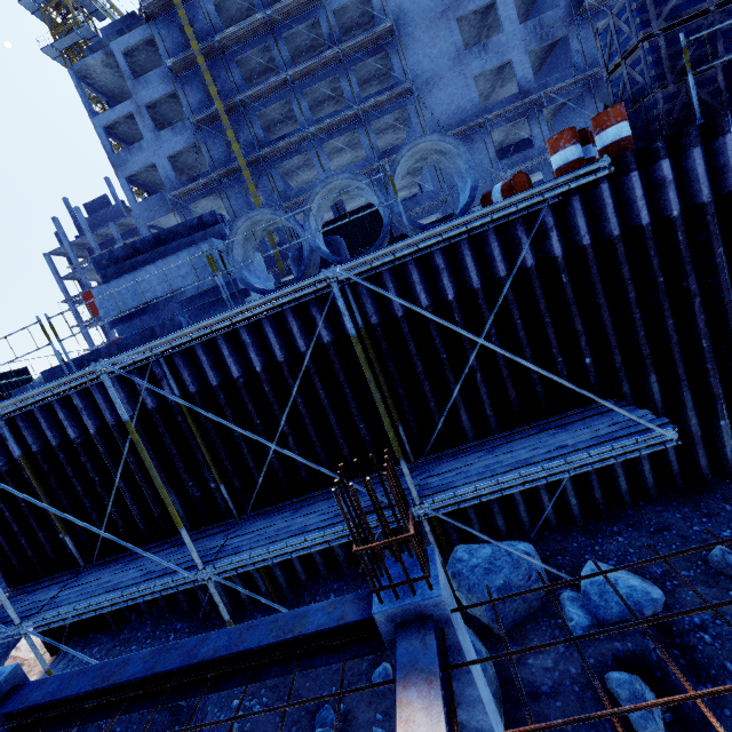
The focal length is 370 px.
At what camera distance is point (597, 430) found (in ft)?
20.1

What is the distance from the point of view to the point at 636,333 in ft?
22.1

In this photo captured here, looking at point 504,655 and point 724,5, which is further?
point 724,5

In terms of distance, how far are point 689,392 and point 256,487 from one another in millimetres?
8667

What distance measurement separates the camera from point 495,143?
3256cm

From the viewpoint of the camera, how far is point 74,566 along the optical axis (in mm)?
8773

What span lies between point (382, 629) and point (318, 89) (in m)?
35.8

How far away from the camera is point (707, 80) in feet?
21.6

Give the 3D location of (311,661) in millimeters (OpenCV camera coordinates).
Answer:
(-507, 2761, 3418)

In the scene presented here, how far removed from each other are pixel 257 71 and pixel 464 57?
16828mm

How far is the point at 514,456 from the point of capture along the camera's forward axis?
630cm

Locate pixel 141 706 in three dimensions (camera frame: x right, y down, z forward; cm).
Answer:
(-224, 339, 364)

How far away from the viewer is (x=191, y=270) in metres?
10.4

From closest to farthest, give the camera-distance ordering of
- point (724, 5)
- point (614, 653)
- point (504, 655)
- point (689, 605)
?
1. point (504, 655)
2. point (614, 653)
3. point (689, 605)
4. point (724, 5)

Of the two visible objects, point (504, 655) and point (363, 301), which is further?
point (363, 301)

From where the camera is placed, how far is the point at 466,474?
635cm

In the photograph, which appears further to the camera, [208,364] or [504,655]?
[208,364]

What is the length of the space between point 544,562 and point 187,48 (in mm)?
38877

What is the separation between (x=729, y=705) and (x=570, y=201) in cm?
744

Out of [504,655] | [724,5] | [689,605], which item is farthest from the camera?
[724,5]

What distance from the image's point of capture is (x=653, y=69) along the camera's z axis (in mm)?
6676

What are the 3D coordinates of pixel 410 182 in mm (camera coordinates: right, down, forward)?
(4143, -17273, 34438)

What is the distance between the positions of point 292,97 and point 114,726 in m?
34.4
